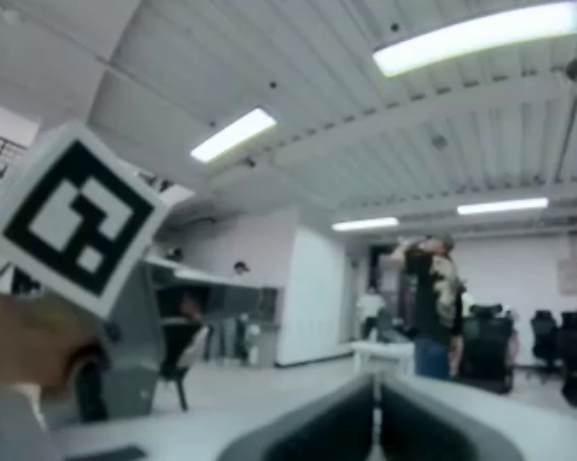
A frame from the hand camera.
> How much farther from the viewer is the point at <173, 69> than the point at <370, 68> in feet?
1.4
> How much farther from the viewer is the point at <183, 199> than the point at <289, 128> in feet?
7.4
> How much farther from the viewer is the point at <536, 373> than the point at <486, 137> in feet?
1.5
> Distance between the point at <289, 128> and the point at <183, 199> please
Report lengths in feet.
9.9
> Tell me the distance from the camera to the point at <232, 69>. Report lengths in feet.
7.0
